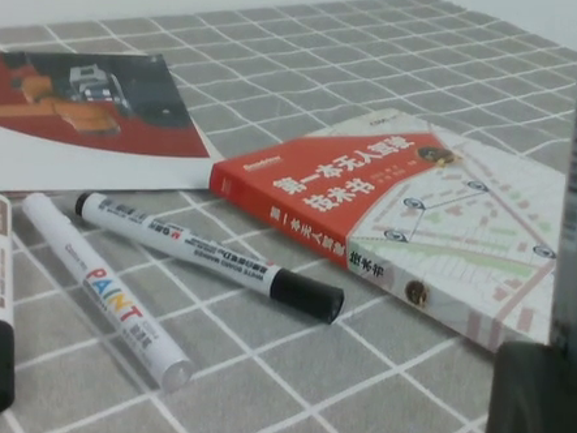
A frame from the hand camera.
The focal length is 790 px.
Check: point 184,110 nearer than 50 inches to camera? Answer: Yes
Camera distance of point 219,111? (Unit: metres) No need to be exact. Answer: Approximately 0.56 metres
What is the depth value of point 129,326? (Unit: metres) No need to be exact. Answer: Approximately 0.31 metres
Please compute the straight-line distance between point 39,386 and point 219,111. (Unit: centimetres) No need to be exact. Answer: Approximately 31 centimetres
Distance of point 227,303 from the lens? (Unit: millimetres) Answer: Approximately 355 millimetres
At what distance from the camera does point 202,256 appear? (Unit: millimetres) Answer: Approximately 372 millimetres
